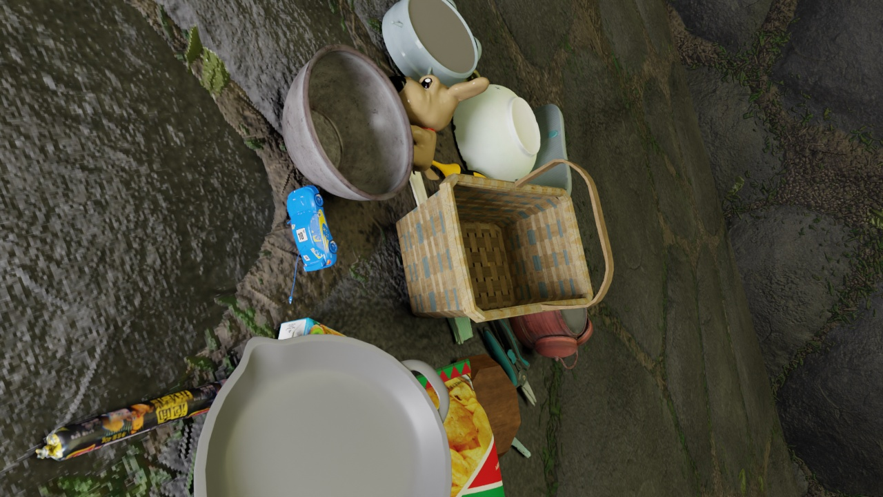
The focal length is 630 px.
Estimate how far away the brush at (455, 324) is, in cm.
73.8
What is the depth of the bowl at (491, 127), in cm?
87.6
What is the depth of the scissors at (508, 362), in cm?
81.1
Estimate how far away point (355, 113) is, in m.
0.56
